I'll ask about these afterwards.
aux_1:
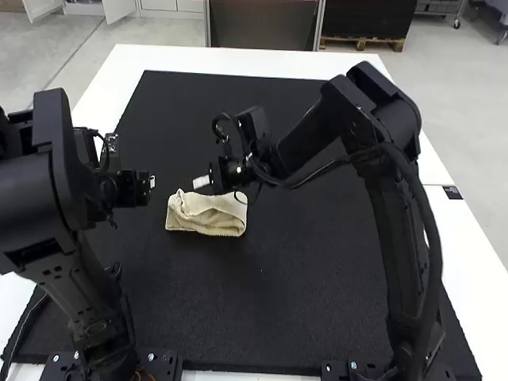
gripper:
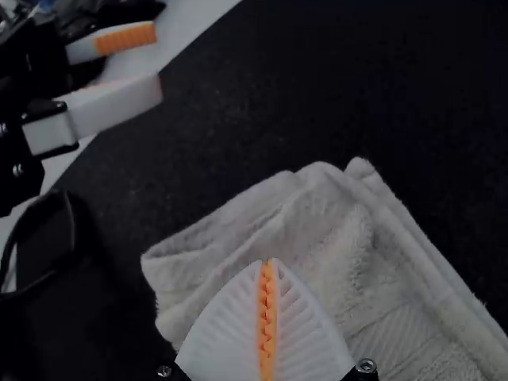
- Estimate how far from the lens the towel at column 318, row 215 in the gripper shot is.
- 18.3 centimeters.
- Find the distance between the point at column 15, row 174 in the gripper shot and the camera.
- 16.2 centimeters.
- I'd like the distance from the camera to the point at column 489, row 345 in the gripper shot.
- 13.2 centimeters.
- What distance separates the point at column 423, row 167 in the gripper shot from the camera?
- 19.6 centimeters.
